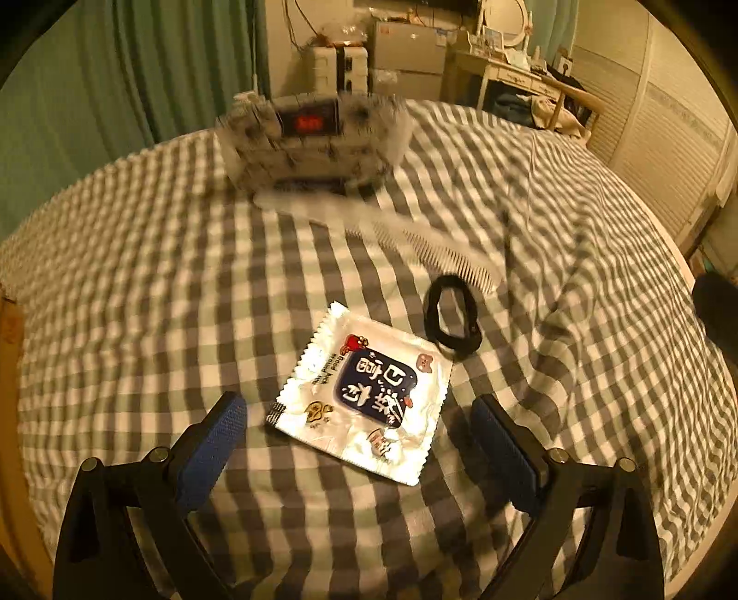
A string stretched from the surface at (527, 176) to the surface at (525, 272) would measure 11.8 cm.
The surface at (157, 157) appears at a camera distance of 20.2 cm.
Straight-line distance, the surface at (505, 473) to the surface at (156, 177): 31.8 cm.
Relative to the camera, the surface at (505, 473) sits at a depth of 7.5 cm.
